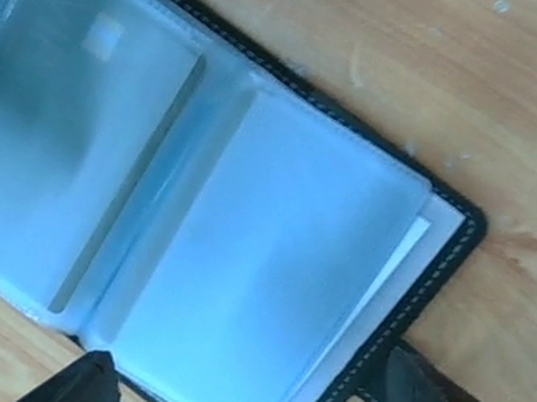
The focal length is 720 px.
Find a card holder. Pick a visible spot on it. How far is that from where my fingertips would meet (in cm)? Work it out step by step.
Where the fingertips would meet: at (221, 373), depth: about 14.9 cm
Card holder: at (201, 223), depth: about 19.3 cm
Forward = object depth - fingertip depth = 19.3 - 14.9 = 4.4 cm
Right of the fingertips: about -0.7 cm
Down from the fingertips: about -3.5 cm
Distance = sqrt(forward^2 + right^2 + down^2) = sqrt(4.4^2 + (-0.7)^2 + (-3.5)^2) = 5.7 cm
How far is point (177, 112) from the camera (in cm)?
18.7
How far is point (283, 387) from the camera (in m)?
0.20
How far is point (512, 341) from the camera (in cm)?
19.4
